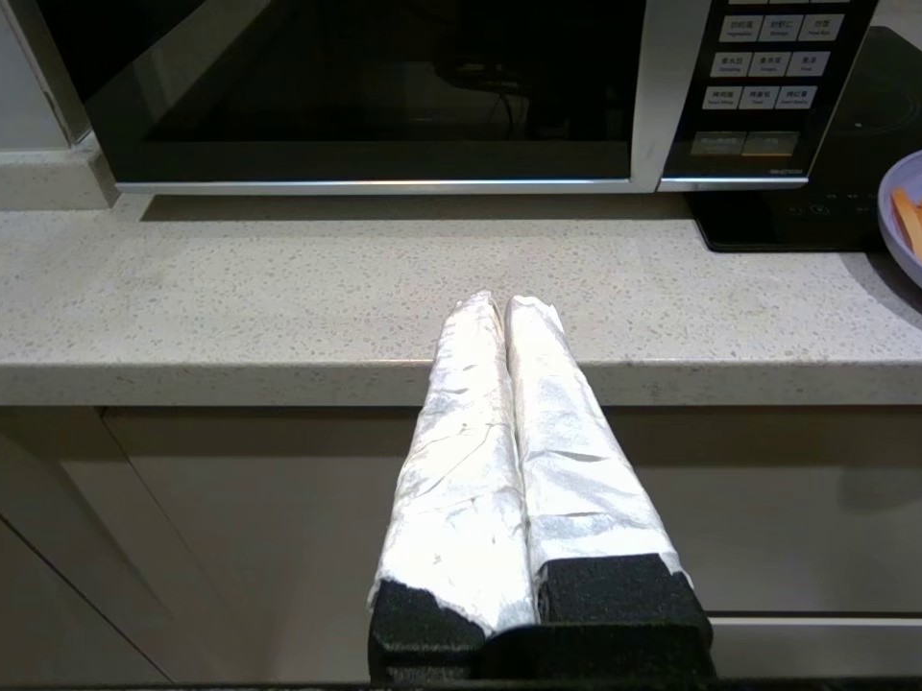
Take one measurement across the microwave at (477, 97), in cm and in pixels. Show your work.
Physical span ~ 49.3 cm
Edges: (80, 97), (838, 97)
Span in pixels = 838 - 80 = 758 px
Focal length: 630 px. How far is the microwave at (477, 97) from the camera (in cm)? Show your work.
Depth = focal length * physical span / span in pixels = 630 * 49.3 / 758 = 41.0 cm
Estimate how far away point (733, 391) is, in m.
0.369
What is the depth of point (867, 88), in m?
0.569
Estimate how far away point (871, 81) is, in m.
0.583
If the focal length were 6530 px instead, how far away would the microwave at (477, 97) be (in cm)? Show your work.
Depth = focal length * physical span / span in pixels = 6530 * 49.3 / 758 = 424.7 cm
